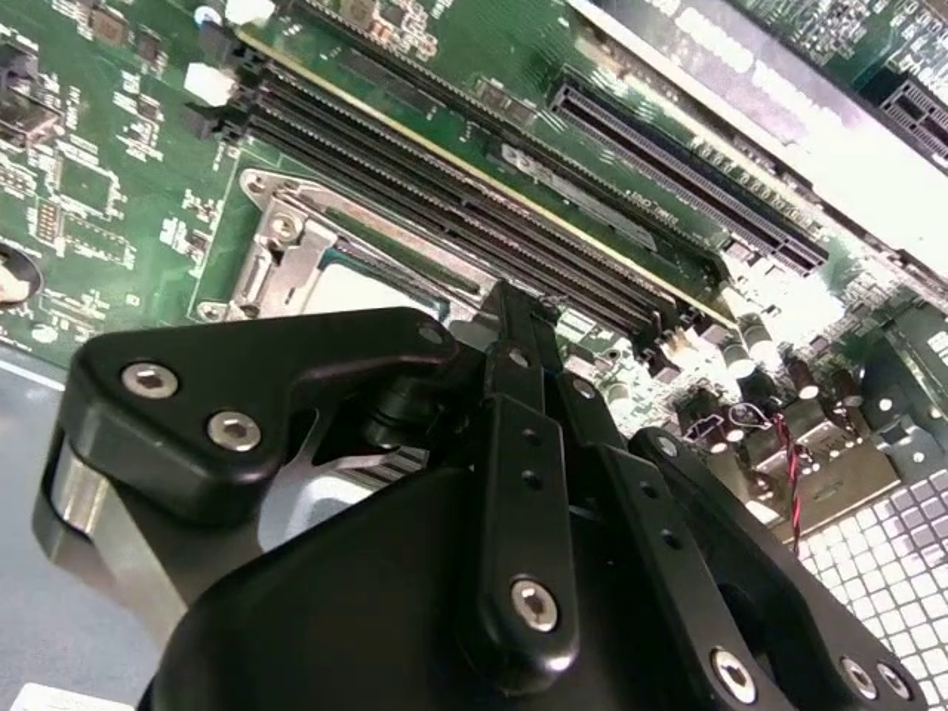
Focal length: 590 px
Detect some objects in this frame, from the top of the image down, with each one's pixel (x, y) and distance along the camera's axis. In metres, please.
- black expansion slot: [221, 46]; 0.129 m
- black expansion slot: [283, 97]; 0.148 m
- black expansion slot: [645, 147]; 0.144 m
- black RAM slot: [442, 181]; 0.160 m
- black RAM slot: [390, 194]; 0.164 m
- green motherboard: [132, 211]; 0.179 m
- black capacitor: [738, 362]; 0.189 m
- black capacitor: [803, 381]; 0.192 m
- black capacitor: [759, 390]; 0.199 m
- black capacitor: [846, 391]; 0.193 m
- black capacitor: [716, 442]; 0.211 m
- red and black wire: [793, 451]; 0.186 m

